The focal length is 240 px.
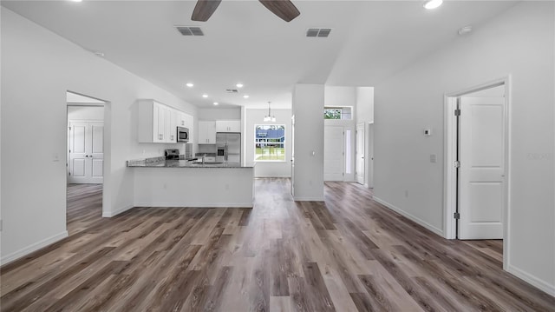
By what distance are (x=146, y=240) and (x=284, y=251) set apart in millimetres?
1881

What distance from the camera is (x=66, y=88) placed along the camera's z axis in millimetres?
3254

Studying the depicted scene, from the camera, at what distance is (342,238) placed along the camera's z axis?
3.30 metres

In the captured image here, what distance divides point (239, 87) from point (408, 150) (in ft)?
12.8

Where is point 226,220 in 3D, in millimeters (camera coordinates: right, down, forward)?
(-881, 1114, 4109)

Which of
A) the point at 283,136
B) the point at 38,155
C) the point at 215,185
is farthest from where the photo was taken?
the point at 283,136

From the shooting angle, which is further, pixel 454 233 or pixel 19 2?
pixel 454 233

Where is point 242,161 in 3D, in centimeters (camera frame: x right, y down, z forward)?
(-133, 20, 894)

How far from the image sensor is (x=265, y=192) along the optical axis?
657cm

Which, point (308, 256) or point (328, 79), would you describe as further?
point (328, 79)

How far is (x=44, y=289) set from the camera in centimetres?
207

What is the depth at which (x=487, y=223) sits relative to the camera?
3.34 meters

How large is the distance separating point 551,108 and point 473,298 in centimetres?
182

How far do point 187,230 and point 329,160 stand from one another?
6.25 m

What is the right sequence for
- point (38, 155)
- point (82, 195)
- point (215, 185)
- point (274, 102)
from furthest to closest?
point (274, 102) > point (82, 195) > point (215, 185) > point (38, 155)

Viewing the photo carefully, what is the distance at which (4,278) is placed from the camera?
2.23m

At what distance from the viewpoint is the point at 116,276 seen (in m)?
2.28

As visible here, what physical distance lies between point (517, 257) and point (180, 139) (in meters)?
6.77

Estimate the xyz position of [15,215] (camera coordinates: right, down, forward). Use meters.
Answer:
(-2.93, 0.66, 2.65)

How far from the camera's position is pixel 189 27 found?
2.85 metres

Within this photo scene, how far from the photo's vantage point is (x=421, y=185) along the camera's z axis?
3.95 m

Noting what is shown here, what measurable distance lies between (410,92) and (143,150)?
5.61 metres
